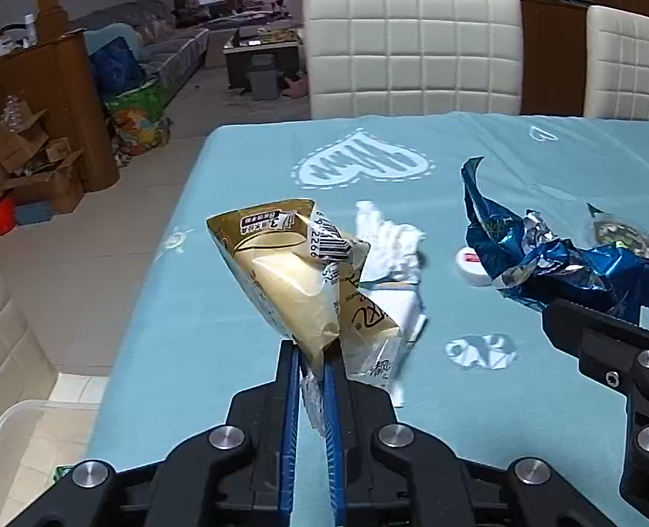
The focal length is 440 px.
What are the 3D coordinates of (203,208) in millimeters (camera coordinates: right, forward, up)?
(-130, 456, 59)

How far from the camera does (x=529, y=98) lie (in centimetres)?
193.2

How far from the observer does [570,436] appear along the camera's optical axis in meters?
0.23

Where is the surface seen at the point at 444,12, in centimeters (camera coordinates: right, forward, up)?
(21.3, 65.1, 43.1)

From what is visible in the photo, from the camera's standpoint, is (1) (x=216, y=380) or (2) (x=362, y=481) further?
(1) (x=216, y=380)

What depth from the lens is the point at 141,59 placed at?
2512mm

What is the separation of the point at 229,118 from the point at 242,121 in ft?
0.37

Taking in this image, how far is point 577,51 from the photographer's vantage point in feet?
5.78

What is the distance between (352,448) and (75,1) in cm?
434.3

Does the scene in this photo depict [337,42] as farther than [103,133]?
No

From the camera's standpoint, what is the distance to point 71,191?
197.7 cm

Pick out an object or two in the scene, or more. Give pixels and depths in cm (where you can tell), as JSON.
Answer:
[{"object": "teal tablecloth", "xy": [560, 156], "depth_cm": 51.9}, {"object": "crumpled blue foil wrapper", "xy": [538, 249], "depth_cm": 13.9}, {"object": "small white cap", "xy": [474, 265]}, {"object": "clear plastic bin", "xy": [13, 442]}, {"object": "gold wrapper", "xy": [291, 281], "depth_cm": 11.1}]

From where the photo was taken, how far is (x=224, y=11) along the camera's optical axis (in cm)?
499.9

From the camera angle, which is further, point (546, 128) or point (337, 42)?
point (337, 42)

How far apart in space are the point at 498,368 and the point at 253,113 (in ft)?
9.43

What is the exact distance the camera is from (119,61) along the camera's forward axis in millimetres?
2281

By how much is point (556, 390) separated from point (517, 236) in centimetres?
17.1

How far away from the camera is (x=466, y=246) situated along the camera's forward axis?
1.174 feet
